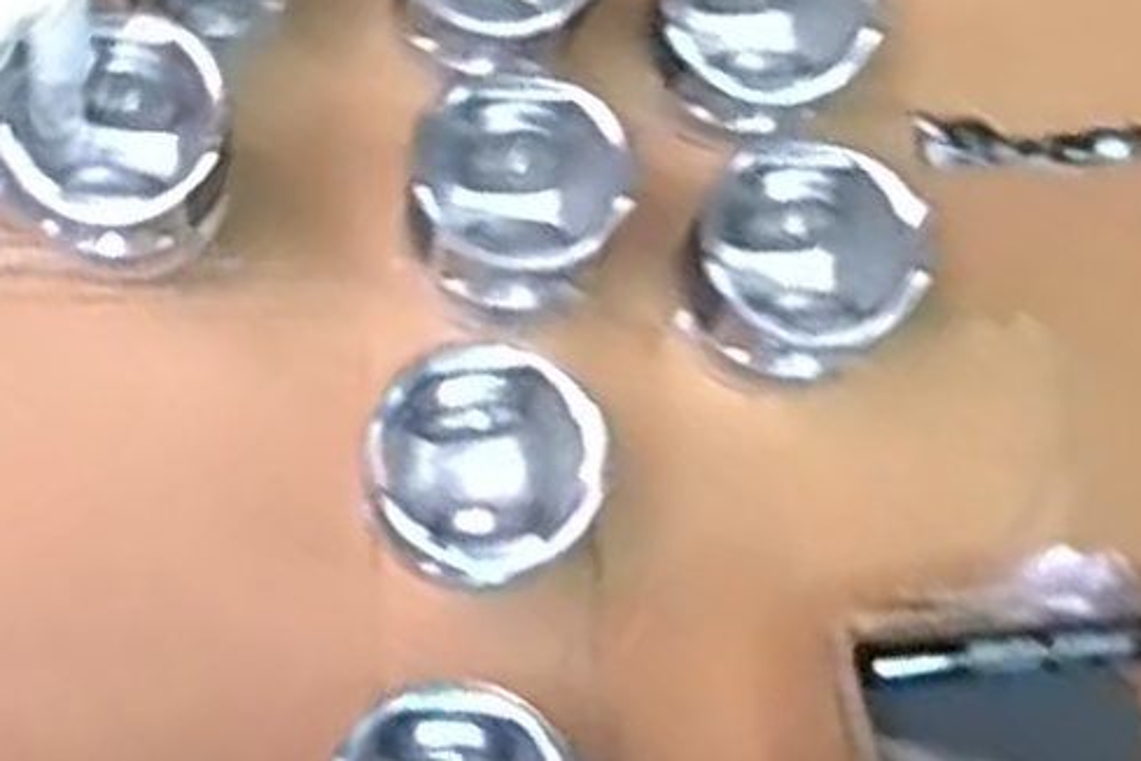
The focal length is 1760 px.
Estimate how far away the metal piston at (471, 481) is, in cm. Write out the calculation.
Edges: (363, 466), (610, 466)
True span ≈ 9.1 cm
Span in pixels = 610 - 363 = 247 px
Distance from the camera = focal length · true span / span in pixels = 1760 · 9.1 / 247 = 64.8 cm
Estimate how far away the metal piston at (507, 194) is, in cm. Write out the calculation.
Edges: (522, 73), (522, 317)
True span ≈ 9.6 cm
Span in pixels = 317 - 73 = 244 px
Distance from the camera = focal length · true span / span in pixels = 1760 · 9.6 / 244 = 69.2 cm
